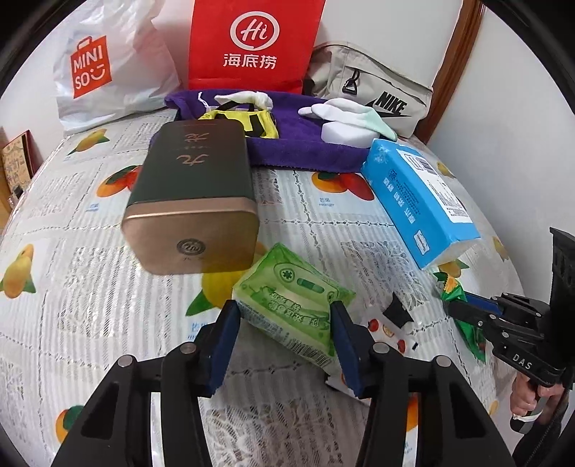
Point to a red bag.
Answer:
[251, 47]

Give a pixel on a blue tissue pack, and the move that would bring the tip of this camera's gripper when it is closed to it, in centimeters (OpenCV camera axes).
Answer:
[417, 195], offset (13.4, -8.9, 5.8)

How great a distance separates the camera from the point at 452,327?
0.17m

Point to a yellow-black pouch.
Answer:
(248,121)

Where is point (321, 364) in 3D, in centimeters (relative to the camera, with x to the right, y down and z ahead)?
(2.3, 6.9, 11.9)

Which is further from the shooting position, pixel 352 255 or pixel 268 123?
pixel 268 123

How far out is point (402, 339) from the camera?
147 mm

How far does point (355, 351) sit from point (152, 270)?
0.14 m

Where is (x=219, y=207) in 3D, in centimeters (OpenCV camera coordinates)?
(-3.3, -2.2, 11.0)

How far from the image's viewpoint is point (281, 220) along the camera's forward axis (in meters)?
0.20

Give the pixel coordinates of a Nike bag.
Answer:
[373, 93]

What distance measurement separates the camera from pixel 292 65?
1.014ft

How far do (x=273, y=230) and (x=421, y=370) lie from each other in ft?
0.50

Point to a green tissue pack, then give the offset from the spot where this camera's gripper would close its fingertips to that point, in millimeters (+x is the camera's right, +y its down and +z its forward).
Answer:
(293,304), offset (5, -5, -12)

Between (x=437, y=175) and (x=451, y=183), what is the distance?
0.828ft

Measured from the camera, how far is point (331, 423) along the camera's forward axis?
108 mm

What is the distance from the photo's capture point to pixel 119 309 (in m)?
0.12

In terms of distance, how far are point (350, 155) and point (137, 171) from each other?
0.25 m

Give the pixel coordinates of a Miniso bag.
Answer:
(107, 72)

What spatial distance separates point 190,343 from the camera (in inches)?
3.03

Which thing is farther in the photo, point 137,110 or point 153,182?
point 137,110

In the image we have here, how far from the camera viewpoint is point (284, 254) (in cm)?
13.8

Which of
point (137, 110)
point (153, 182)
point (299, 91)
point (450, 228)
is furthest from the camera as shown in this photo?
point (299, 91)
